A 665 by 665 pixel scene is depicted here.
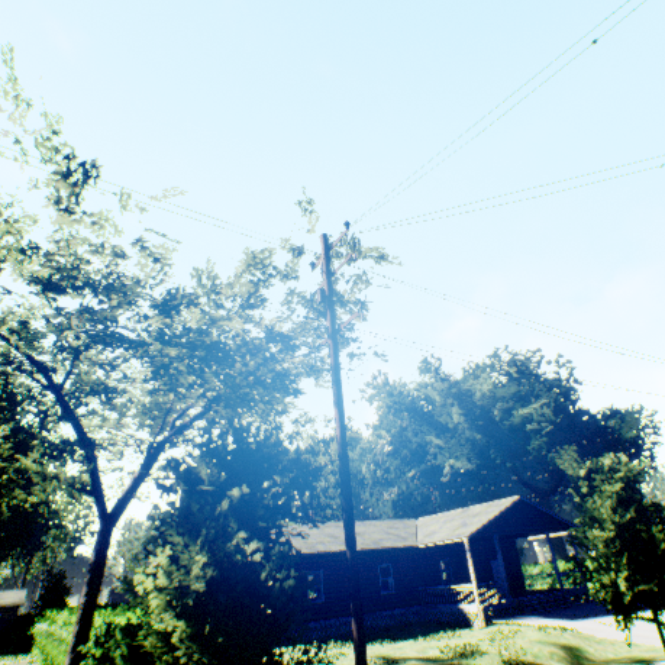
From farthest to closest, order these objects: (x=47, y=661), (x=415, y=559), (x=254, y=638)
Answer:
(x=415, y=559) → (x=47, y=661) → (x=254, y=638)

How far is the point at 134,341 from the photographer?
35.4 feet

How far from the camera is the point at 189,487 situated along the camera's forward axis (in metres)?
8.57

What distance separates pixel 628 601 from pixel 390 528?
22406 mm

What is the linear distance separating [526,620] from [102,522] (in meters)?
22.0

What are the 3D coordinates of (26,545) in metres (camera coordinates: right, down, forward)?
(-46.15, 32.52, 71.79)

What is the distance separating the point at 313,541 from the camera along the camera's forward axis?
91.8 feet

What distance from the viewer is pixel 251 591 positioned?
709 centimetres

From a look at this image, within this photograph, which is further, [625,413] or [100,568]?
[625,413]

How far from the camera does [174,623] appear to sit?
6720mm

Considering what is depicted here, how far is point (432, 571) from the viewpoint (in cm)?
3051

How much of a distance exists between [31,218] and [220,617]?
391 inches

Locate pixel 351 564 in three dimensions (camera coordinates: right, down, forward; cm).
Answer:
(39, 459, 911)

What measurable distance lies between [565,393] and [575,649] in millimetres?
63540

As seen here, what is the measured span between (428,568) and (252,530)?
2706cm

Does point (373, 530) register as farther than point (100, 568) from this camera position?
Yes

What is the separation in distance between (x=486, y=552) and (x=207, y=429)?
31.9m

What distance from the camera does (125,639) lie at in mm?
9289

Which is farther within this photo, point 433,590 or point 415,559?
point 415,559

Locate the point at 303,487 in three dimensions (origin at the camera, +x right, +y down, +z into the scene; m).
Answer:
(-0.50, 2.77, 8.23)

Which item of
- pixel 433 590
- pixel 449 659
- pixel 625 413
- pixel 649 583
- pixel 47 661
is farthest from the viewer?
pixel 625 413

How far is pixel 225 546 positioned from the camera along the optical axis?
6.83 metres

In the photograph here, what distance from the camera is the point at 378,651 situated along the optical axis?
1923cm
